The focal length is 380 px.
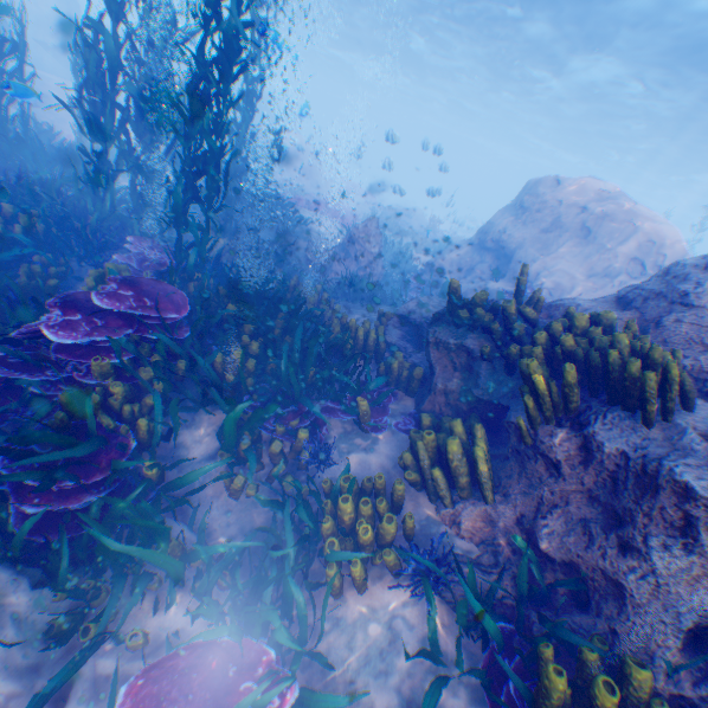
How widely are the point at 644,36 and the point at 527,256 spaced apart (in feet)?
47.3

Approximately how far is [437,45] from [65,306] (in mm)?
33671

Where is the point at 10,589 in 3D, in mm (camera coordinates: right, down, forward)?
(-2712, 1851, 2967)

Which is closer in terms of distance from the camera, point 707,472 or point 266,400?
point 707,472

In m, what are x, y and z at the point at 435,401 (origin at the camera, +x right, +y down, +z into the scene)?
(1.16, 0.69, 5.47)

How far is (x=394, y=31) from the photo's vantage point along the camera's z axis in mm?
27877

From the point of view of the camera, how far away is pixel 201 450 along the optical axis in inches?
182

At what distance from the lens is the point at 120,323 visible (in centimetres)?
444

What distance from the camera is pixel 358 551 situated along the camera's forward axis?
383cm

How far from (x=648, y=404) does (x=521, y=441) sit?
4.09ft

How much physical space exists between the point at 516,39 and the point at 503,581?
29161mm

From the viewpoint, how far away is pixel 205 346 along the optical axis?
5.55 metres

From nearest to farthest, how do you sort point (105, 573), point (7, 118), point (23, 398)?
point (105, 573), point (23, 398), point (7, 118)

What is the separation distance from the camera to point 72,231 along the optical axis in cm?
774

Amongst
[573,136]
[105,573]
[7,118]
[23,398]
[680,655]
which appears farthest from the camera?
[573,136]

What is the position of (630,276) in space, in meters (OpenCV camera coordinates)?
(8.10, -2.28, 11.23)

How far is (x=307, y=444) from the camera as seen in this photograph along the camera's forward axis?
489cm

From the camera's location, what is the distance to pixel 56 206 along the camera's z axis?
7786mm

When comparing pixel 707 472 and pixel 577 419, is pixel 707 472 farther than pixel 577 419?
No

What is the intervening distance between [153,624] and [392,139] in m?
14.8

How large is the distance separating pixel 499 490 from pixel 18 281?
7498 millimetres

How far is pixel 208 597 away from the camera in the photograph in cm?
309

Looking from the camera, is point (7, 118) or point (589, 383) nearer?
point (589, 383)
